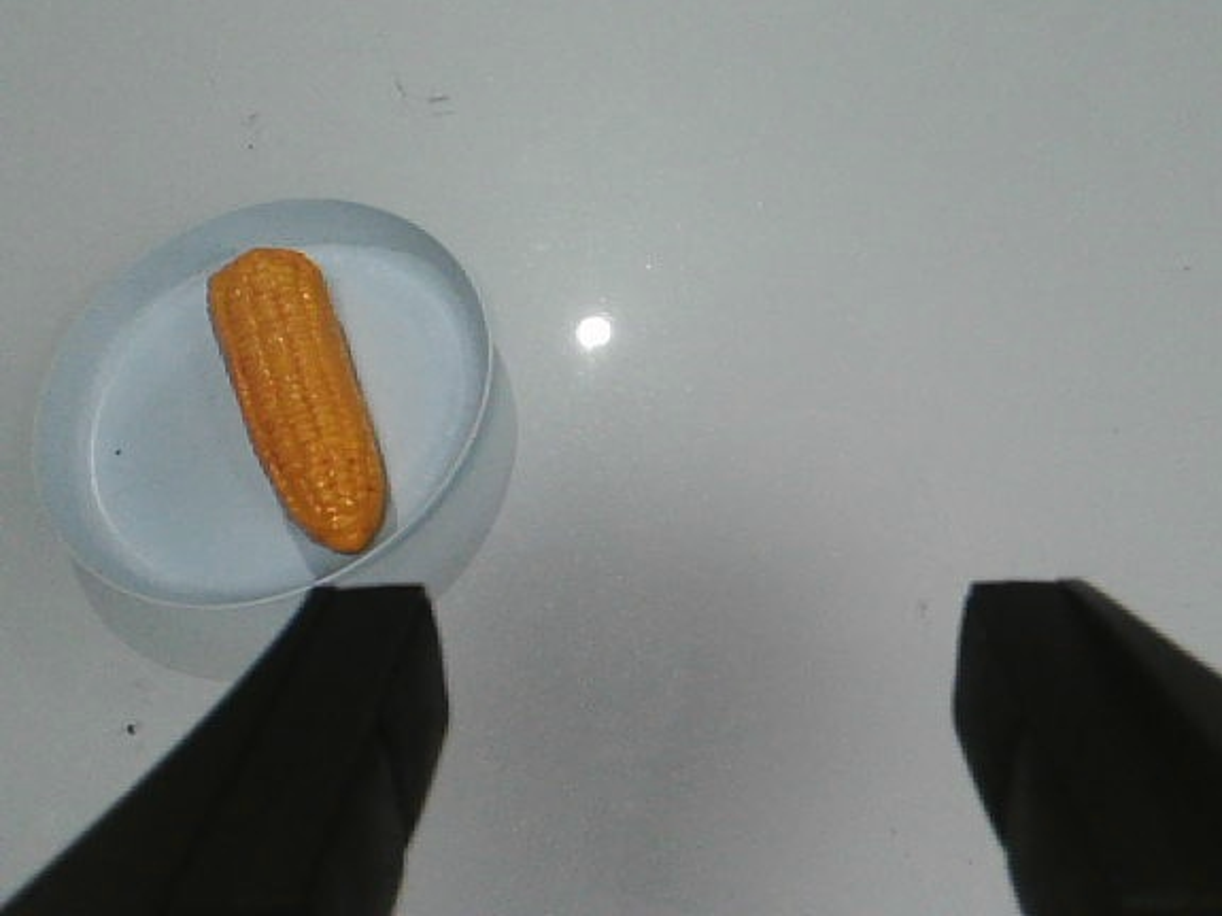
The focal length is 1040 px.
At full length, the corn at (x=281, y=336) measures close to 0.128 m.
